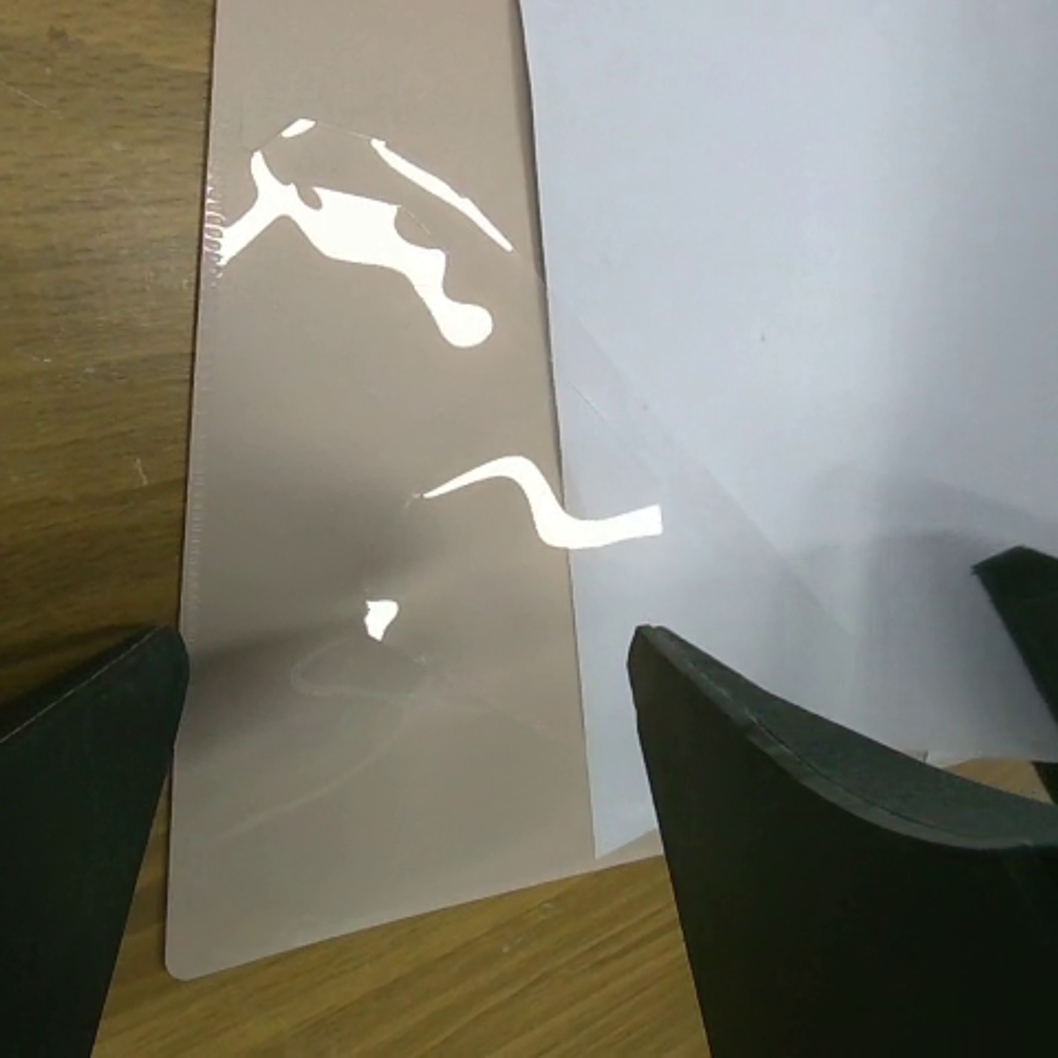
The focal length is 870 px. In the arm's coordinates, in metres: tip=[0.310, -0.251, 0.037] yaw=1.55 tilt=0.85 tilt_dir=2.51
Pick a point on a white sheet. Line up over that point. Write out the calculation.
White sheet: pixel (840, 221)
Where the gripper would land: (334, 612)
Offset right in the picture ≈ 0.148 m
Offset up in the picture ≈ 0.084 m
Picture right, in the arm's axes = (cos(yaw), sin(yaw)) = (cos(1.55), sin(1.55)) = (0.021, 1.000)
Picture up, in the arm's axes = (-sin(yaw), cos(yaw)) = (-1.000, 0.021)
Move = offset right · picture right + offset up · picture up = 0.148 · (0.021, 1.000) + 0.084 · (-1.000, 0.021) = (-0.081, 0.150) m
Goal = tip + move = (0.310, -0.251) + (-0.081, 0.150) = (0.229, -0.101) m
Distance to move = √((-0.081)² + 0.150²) = 0.170 m
Lined up to begin with (within 0.02 m)? 0.170 ≥ 0.02, so no
